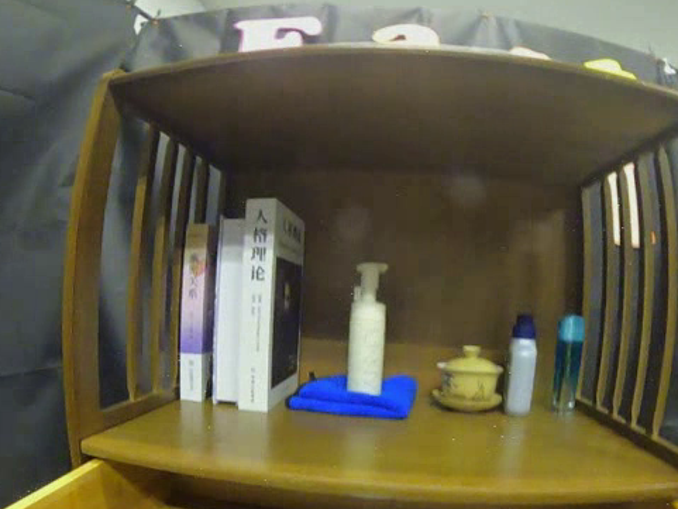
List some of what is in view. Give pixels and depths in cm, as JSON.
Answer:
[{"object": "blue cloth", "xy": [344, 402], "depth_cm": 49.8}, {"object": "lidded cup", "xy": [471, 379], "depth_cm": 51.8}, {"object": "countertop", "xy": [392, 450], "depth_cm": 36.4}, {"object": "pump bottle", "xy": [367, 330], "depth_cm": 55.7}]

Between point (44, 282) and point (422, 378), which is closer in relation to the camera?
point (422, 378)

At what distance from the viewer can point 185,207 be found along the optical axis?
1.823 ft

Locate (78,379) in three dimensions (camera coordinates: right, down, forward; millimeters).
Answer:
(-220, 108, 330)

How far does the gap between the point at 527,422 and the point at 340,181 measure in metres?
0.471

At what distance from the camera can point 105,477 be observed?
1.048 ft

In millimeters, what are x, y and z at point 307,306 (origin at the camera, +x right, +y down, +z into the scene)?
(-46, 89, 684)

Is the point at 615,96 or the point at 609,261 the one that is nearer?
the point at 615,96

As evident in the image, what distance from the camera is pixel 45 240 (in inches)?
36.33

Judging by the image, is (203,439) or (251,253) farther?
(251,253)

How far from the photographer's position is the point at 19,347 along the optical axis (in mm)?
812

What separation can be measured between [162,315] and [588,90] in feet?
1.710

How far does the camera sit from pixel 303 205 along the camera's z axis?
70.9 cm

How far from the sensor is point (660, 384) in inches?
14.26

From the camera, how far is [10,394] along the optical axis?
2.511 ft

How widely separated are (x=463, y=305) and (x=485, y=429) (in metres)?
0.255

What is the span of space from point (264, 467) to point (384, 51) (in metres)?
0.409

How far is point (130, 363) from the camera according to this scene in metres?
0.425
